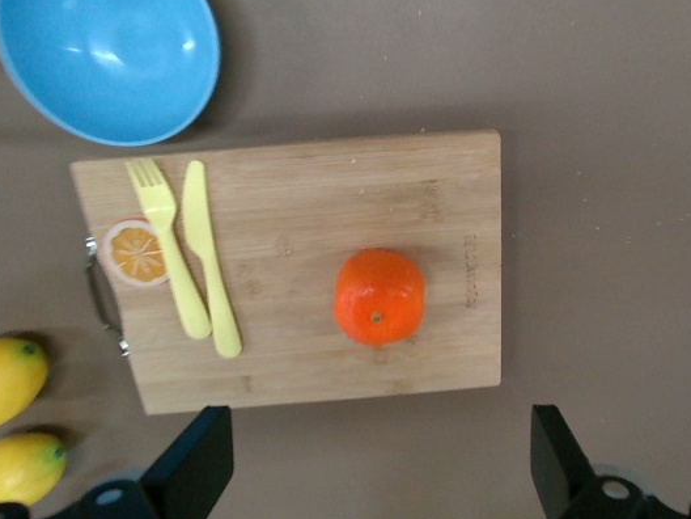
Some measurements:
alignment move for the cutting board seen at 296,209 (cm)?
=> left by 8.5cm and up by 5.3cm
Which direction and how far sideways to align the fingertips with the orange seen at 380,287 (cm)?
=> left by 1.6cm
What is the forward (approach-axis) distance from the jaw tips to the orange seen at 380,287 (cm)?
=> 20.8cm
